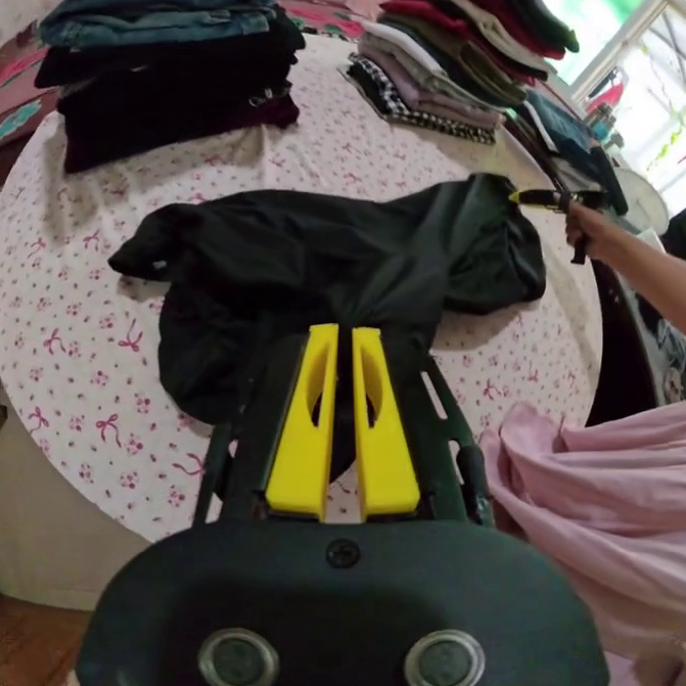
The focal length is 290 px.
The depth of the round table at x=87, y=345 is 10.1 inches.
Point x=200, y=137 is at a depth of 15.3 inches.
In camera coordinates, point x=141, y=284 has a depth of 11.7 inches.
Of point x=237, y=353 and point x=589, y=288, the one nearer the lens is point x=237, y=353.
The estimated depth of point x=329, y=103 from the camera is 20.6 inches.
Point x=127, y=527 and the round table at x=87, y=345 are 8.2 inches apart.
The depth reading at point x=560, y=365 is 18.5 inches.
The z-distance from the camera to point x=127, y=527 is 8.6 inches.
